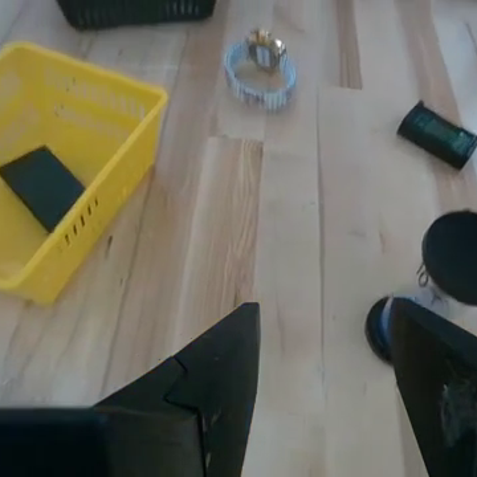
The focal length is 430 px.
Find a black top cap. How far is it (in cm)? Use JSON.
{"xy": [475, 256], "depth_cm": 18.6}
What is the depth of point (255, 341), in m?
0.091
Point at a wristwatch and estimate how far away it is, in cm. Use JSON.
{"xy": [263, 51], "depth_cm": 36.2}
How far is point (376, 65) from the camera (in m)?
0.415
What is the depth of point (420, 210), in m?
0.327
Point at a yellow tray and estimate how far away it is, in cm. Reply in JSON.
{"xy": [39, 100], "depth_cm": 30.0}
